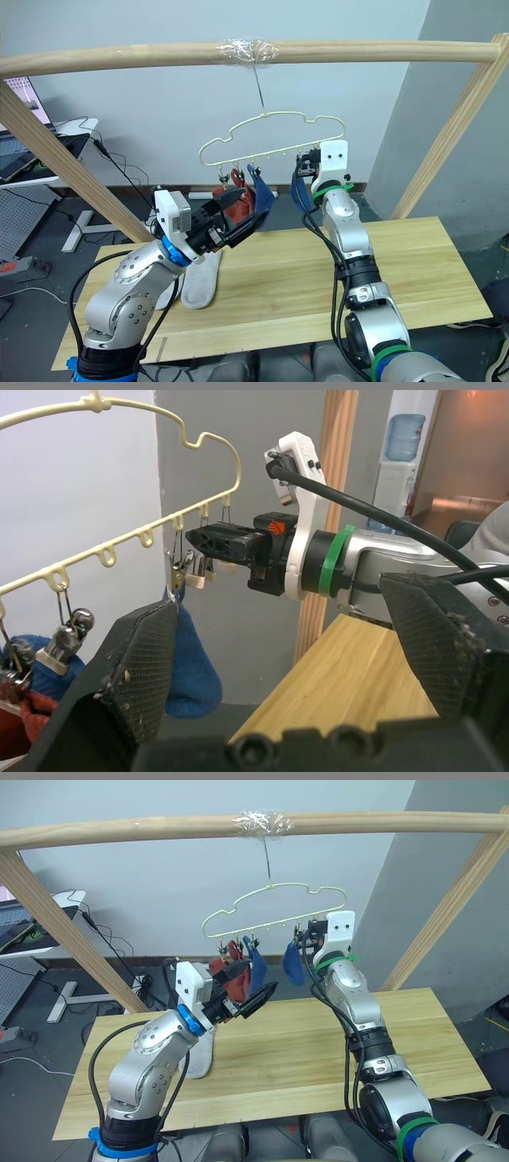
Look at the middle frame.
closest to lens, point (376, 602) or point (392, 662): point (376, 602)
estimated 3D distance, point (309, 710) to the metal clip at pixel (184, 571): 28.8 cm
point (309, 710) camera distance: 42.8 cm
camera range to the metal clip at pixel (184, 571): 24.3 cm
